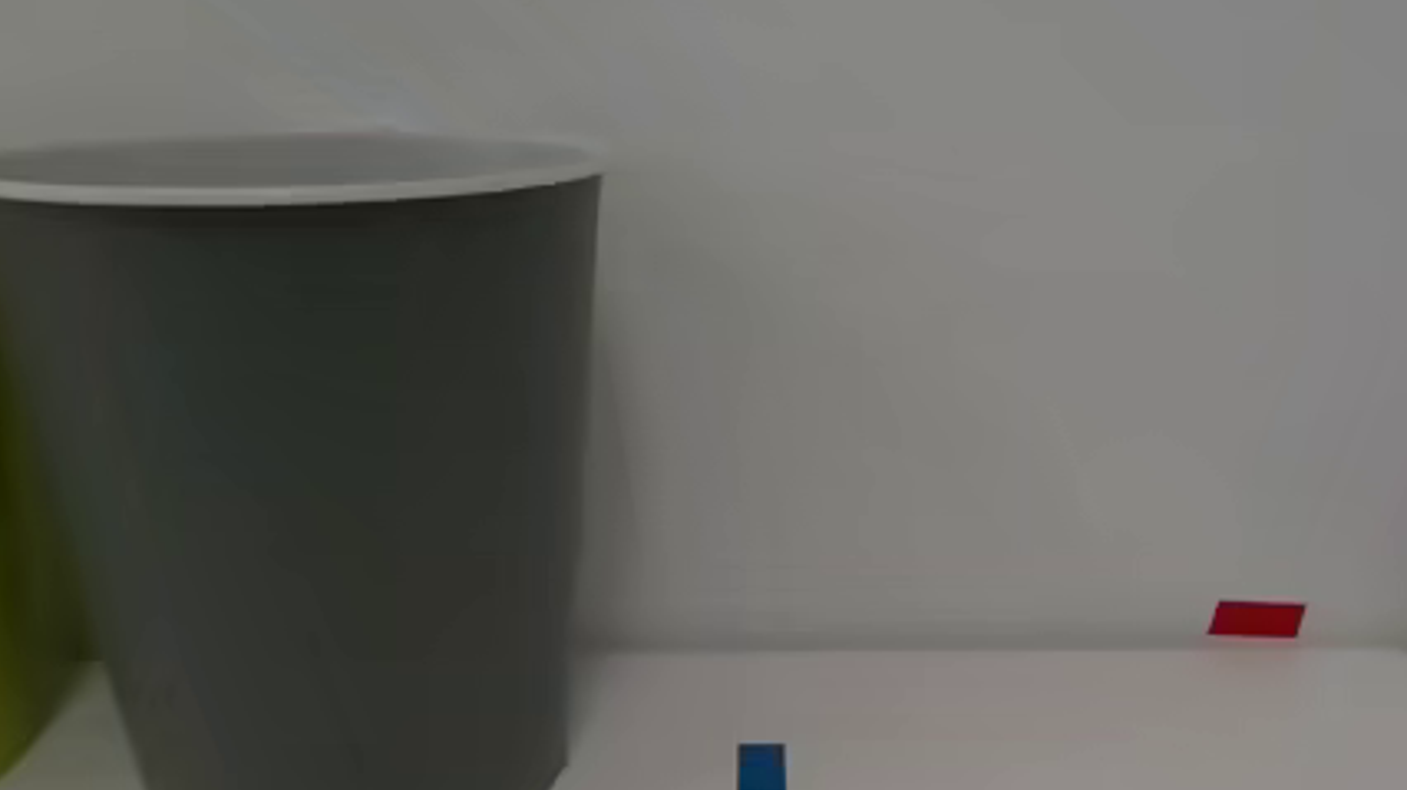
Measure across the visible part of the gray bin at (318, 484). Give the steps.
True span: about 16.0 cm
Edges: (64, 504), (576, 504)
Apparent span = 576 - 64 = 512 px
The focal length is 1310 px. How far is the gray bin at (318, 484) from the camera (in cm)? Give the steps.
Depth = focal length * true span / apparent span = 1310 * 16.0 / 512 = 40.9 cm
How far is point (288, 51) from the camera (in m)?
0.50
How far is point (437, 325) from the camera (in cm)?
36.9
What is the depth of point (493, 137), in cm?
51.1
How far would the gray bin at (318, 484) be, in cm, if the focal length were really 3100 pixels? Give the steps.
Depth = focal length * true span / apparent span = 3100 * 16.0 / 512 = 96.9 cm
